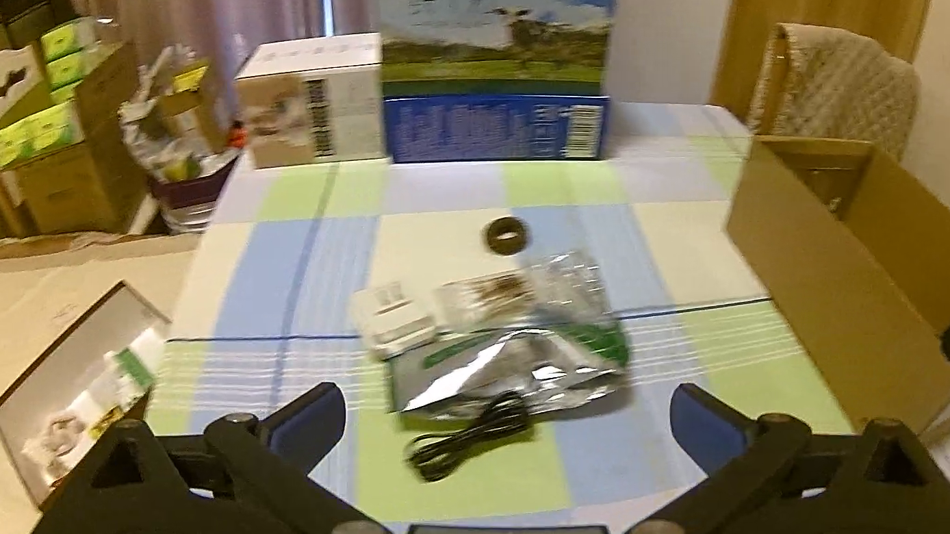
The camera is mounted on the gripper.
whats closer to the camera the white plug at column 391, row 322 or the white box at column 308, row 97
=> white plug
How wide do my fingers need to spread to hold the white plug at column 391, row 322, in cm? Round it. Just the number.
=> 5
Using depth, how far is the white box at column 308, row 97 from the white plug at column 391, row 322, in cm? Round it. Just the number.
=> 33
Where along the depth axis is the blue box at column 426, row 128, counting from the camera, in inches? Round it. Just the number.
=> 24
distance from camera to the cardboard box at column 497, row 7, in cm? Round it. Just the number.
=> 52
